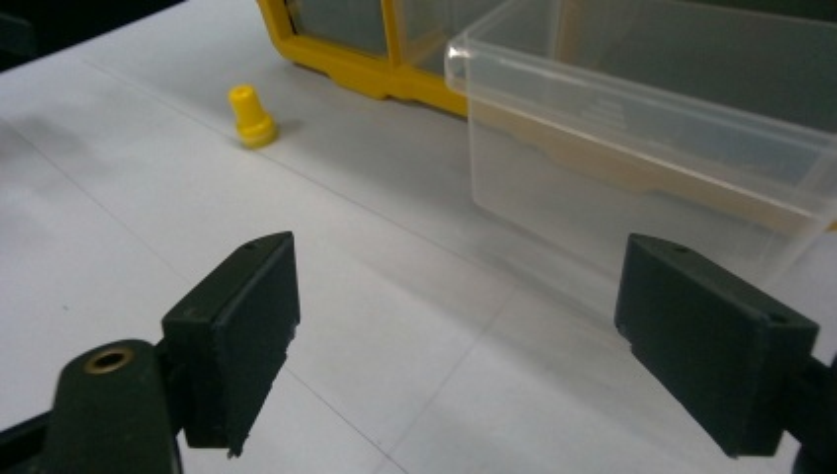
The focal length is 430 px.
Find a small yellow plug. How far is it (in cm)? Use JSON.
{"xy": [257, 127], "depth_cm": 28.9}
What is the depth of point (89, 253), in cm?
24.6
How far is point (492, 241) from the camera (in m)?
0.222
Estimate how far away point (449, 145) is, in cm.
28.0
